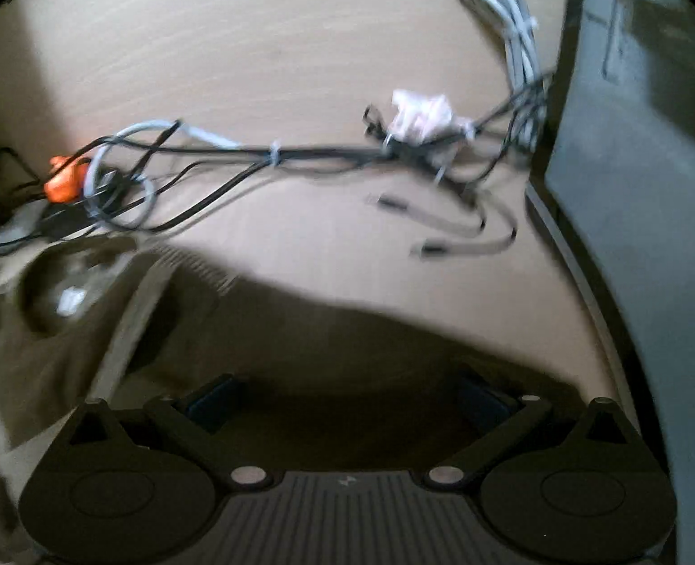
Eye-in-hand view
viewer distance to the wooden tabletop at (262, 61): 220 mm
farther from viewpoint the grey panel at (622, 174) vs the surface at (248, 19): the surface at (248, 19)
the surface at (161, 309) or the surface at (543, 142) in front: the surface at (161, 309)
depth reading for the surface at (200, 373): 139 mm
est. distance the wooden tabletop at (262, 61) to the surface at (72, 197): 227 mm
